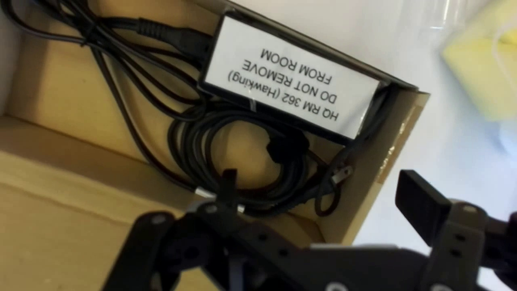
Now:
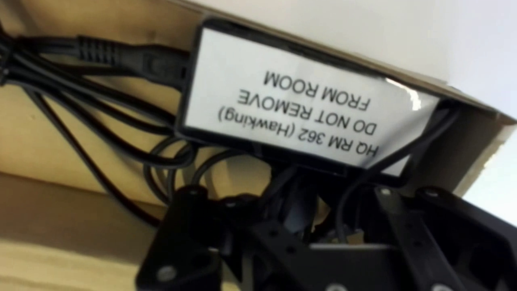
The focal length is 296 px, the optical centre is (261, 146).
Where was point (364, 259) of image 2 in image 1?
on the gripper
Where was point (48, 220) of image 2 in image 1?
[26, 138]
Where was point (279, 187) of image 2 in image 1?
moved
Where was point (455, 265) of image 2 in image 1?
on the gripper
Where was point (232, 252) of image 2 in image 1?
on the gripper
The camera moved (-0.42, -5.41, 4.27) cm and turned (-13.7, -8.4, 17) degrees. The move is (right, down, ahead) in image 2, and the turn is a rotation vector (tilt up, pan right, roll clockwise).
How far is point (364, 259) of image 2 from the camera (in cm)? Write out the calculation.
Same point in image 1: it moves with the camera, so can't triangulate
Depth by eye ≈ 8.8 cm
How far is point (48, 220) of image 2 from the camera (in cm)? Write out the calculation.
Same point in image 1: (26, 138)
Lens distortion: small
With the camera's turn undone = (26, 138) rotated by (13.7, 8.4, -17) degrees = (85, 129)
Parallax in y = 129 - 220 = -91 px
Pixels from centre = 129 - 146 = -17 px
Depth = (focal length × move down - pixels from centre × move ahead) / parallax = (296 × (-5.41) - (-17) × 4.27) / (-91) = (-1601.36 - (-72.59)) / (-91) = -1528.77 / (-91) = 16.8 cm
